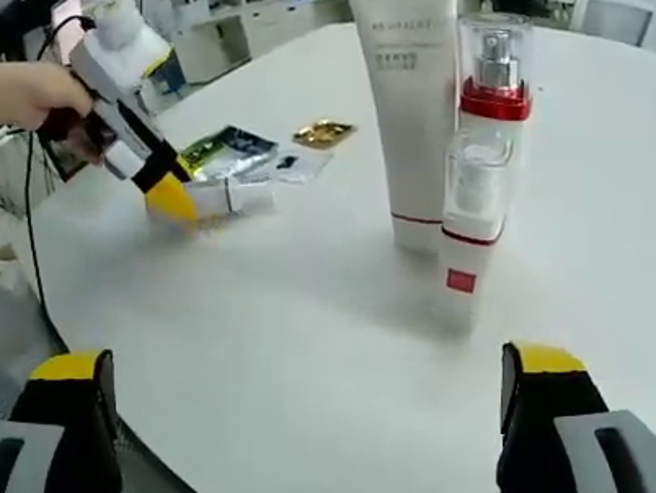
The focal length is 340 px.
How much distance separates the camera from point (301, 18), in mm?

Point (301, 18) sits about 2248 mm away.

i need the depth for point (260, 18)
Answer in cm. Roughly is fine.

Around 243 cm.

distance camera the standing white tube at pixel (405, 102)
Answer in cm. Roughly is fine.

18 cm.

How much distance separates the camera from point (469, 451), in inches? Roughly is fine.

Roughly 6 in.

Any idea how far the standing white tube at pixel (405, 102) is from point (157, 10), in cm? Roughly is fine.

Looks like 428 cm.

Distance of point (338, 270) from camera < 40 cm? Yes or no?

Yes

